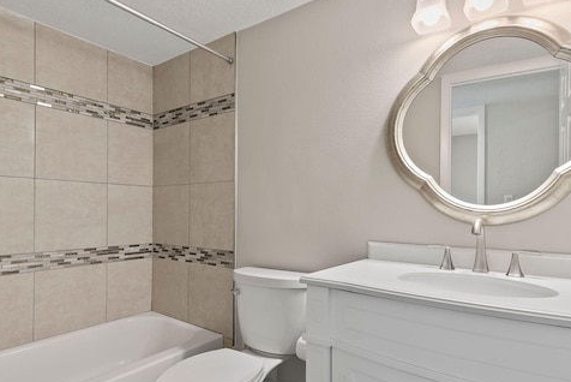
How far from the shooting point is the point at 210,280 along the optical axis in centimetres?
224

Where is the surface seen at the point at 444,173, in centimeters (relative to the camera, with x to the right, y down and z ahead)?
(64, -7, 148)

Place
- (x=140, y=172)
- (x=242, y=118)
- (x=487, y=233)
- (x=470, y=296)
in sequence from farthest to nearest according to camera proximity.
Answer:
(x=140, y=172) > (x=242, y=118) > (x=487, y=233) > (x=470, y=296)

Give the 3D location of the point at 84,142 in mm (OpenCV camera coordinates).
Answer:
(-1289, -309, 2203)

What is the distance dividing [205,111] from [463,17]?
1.48 meters

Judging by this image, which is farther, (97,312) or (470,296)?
(97,312)

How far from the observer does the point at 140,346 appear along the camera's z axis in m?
2.33

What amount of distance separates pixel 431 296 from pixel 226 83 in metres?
1.73

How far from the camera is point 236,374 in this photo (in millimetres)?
1449

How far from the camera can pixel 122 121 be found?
2429mm

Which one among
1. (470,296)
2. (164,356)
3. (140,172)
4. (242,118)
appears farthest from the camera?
(140,172)

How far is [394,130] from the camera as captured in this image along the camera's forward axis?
62.1 inches

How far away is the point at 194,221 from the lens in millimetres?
2313

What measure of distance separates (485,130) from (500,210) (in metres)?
0.31

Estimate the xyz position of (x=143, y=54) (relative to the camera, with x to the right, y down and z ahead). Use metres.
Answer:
(-0.99, -0.94, 2.44)

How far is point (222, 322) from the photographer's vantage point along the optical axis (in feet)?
7.09

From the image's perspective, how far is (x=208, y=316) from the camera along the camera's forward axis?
2.23 meters

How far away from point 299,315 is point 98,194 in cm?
154

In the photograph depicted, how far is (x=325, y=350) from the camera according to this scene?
1173 mm

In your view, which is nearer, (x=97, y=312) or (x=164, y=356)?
(x=164, y=356)

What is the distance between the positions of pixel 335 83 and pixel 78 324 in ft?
6.87

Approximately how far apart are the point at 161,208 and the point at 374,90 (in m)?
1.68

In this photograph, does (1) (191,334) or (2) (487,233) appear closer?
(2) (487,233)
